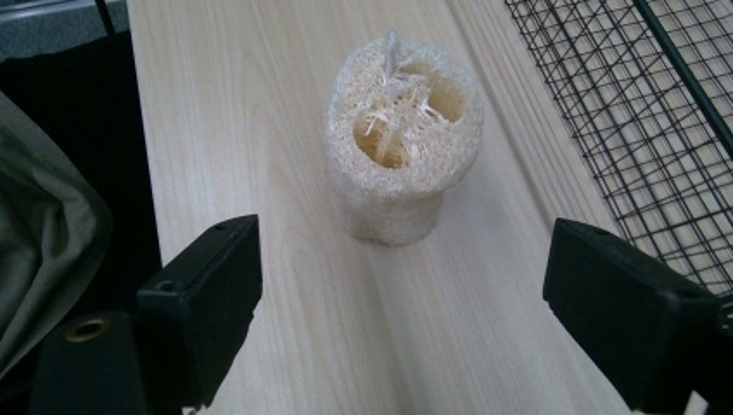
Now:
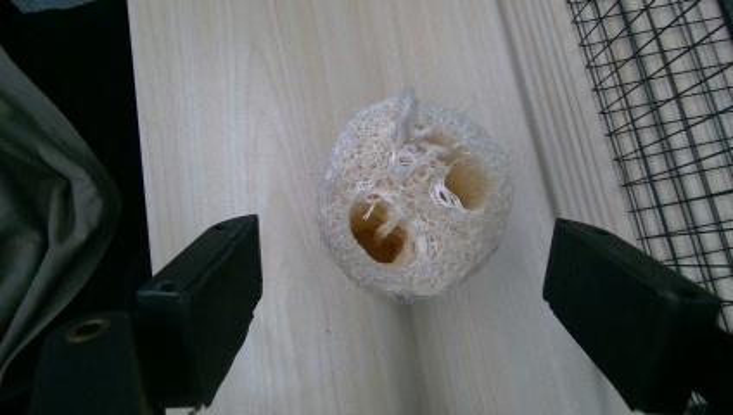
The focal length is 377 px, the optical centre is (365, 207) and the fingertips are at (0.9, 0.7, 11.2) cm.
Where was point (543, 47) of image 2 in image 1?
[491, 38]
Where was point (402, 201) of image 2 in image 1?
[395, 116]
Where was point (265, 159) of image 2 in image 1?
[263, 143]
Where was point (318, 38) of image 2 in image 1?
[302, 43]
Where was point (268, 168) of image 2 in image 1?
[266, 149]
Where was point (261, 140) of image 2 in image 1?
[258, 127]
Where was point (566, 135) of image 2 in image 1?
[520, 103]
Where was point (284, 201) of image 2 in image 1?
[283, 175]
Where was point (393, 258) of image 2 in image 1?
[393, 166]
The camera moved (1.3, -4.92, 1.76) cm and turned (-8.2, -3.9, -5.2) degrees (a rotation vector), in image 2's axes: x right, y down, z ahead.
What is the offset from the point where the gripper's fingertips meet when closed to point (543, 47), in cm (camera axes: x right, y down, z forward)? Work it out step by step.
Match in image 1: (491, 38)
Lens distortion: small
With the camera's turn undone = (491, 38) rotated by (8.2, 3.9, 5.2) degrees = (551, -23)
Disparity in y = -23 − 47 = -70 px
Pixels from centre = -23 − 207 = -230 px
Depth = (focal length × move down − pixels from centre × move ahead) / disparity = (377 × (-4.92) − (-230) × 1.76) / (-70) = (-1854.84 − (-404.8)) / (-70) = -1450.04 / (-70) = 20.7 cm
Right of the camera = (x − centre x) × depth / focal length = (543 − 365) × 20.7 / 377 = 9.8 cm
Down from the camera = (y − centre y) × depth / focal length = (47 − 207) × 20.7 / 377 = -8.8 cm
Offset = (right, down, depth) − fingertips = (9.8, -8.8, 20.7) − (0.9, 0.7, 11.2) = (8.9, -9.5, 9.5) cm
Between the fingers? no
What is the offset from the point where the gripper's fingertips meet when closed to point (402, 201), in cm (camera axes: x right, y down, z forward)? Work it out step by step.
Match in image 1: (395, 116)
Lens distortion: small
With the camera's turn undone = (395, 116) rotated by (8.2, 3.9, 5.2) degrees = (434, 60)
Disparity in y = 60 − 201 = -141 px
Pixels from centre = 60 − 207 = -147 px
Depth = (focal length × move down − pixels from centre × move ahead) / disparity = (377 × (-4.92) − (-147) × 1.76) / (-141) = (-1854.84 − (-258.72)) / (-141) = -1596.12 / (-141) = 11.3 cm
Right of the camera = (x − centre x) × depth / focal length = (402 − 365) × 11.3 / 377 = 1.1 cm
Down from the camera = (y − centre y) × depth / focal length = (201 − 207) × 11.3 / 377 = -0.2 cm
Offset = (right, down, depth) − fingertips = (1.1, -0.2, 11.3) − (0.9, 0.7, 11.2) = (0.2, -0.9, 0.1) cm
Between the fingers? yes
